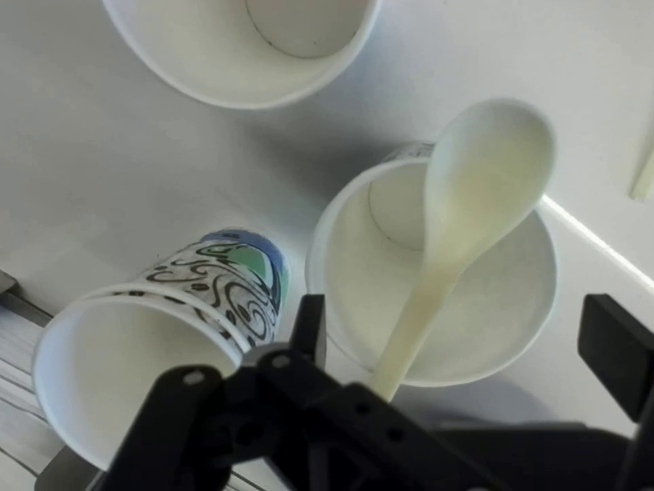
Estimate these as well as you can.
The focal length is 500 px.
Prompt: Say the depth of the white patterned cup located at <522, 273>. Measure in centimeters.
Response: Looks like 17.2 cm.

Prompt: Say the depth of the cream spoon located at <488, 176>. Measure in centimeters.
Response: Looks like 14.8 cm.

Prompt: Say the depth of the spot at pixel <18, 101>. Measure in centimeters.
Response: Looks like 29.3 cm.

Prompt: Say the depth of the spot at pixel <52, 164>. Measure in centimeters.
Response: Looks like 30.4 cm.

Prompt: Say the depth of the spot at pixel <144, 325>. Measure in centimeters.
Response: Looks like 22.2 cm.

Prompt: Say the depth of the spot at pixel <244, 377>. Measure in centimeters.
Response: Looks like 11.8 cm.

